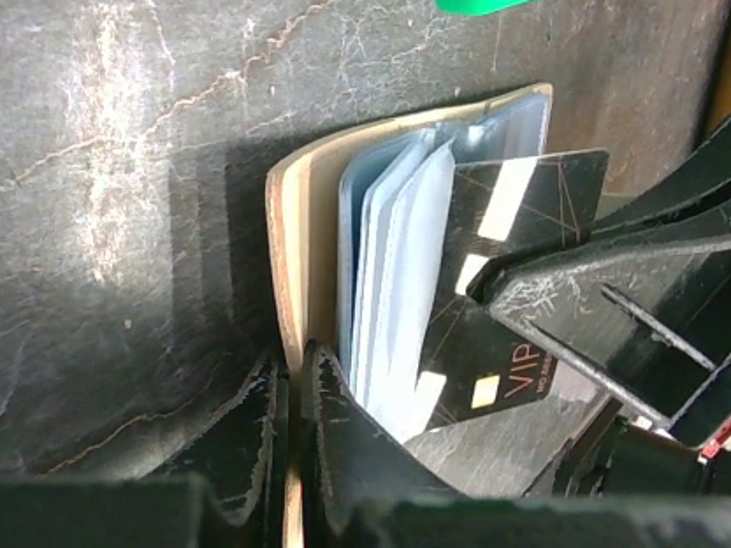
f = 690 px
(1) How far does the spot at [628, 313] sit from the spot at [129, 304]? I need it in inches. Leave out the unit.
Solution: 6.1
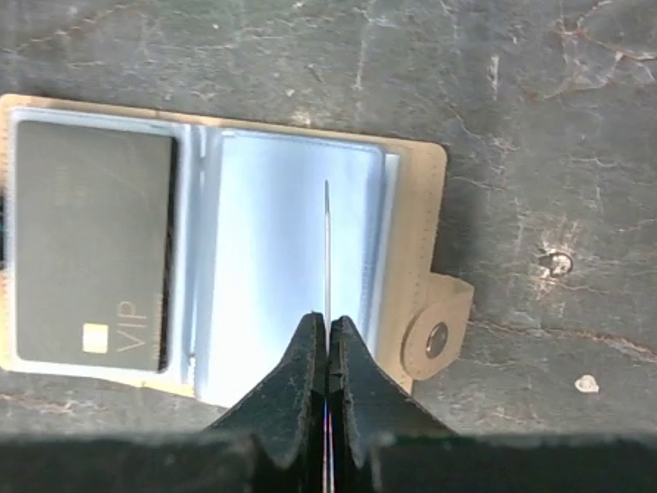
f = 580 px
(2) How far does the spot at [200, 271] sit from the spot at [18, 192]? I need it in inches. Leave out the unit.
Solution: 2.6
